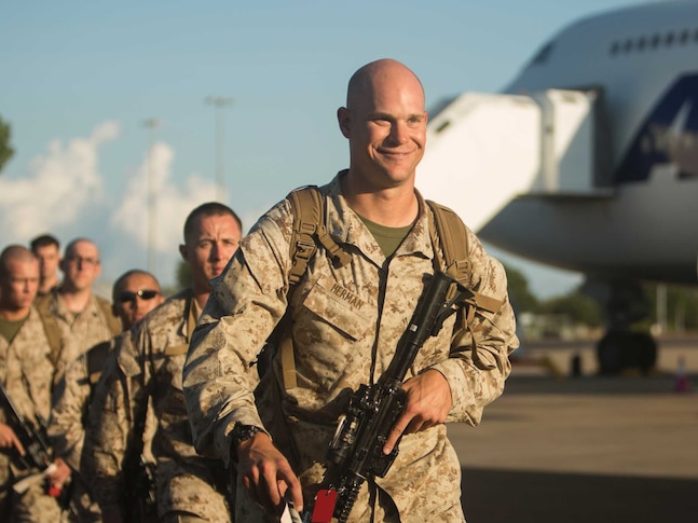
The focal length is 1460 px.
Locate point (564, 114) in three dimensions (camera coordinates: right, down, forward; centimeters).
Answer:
(384, -261, 2594)

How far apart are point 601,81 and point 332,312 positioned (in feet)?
78.7

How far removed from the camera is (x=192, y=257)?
558cm

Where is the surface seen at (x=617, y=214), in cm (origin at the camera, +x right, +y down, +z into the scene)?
(485, -86, 2628)

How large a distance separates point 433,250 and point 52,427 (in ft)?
10.1

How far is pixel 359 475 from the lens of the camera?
340cm

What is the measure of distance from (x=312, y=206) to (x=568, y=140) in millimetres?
22760

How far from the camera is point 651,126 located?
25379mm

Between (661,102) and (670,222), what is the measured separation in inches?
82.1

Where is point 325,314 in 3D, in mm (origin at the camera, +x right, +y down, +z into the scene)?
(-58, 130, 3584)

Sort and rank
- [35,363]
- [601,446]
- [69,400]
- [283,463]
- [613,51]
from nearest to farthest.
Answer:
[283,463]
[69,400]
[35,363]
[601,446]
[613,51]

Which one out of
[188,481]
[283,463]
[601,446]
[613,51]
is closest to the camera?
[283,463]

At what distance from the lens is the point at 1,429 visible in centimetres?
709

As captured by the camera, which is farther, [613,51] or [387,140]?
[613,51]

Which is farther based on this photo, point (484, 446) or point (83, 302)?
point (484, 446)

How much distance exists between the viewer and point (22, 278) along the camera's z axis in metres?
7.40

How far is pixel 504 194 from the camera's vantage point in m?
25.0

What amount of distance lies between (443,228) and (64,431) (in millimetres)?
3029

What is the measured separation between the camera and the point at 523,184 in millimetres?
25473

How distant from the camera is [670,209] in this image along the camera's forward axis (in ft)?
82.6

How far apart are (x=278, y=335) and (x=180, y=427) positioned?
5.69 ft

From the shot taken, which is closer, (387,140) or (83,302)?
(387,140)

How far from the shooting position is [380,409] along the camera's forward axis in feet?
11.1
